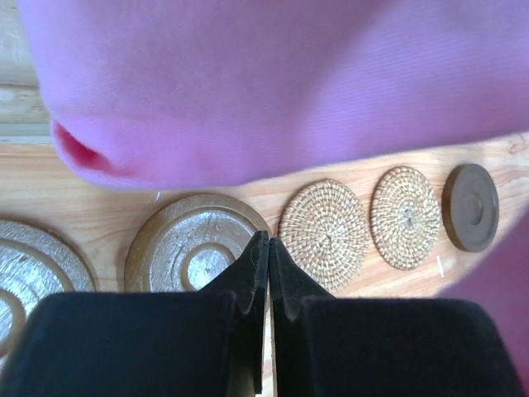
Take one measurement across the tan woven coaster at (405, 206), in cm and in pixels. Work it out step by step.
True span ≈ 10.5 cm
Edge pixels: (405, 167), (405, 269)
Span in pixels = 269 - 167 = 102 px
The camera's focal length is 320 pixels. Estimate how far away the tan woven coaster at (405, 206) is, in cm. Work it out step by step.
Distance = focal length * true span / span in pixels = 320 * 10.5 / 102 = 32.9 cm
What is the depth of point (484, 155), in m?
0.427
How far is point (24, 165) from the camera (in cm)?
17.8
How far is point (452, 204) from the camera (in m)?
0.369
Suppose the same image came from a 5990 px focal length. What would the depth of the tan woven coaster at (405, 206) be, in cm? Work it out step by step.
Distance = focal length * true span / span in pixels = 5990 * 10.5 / 102 = 616.6 cm
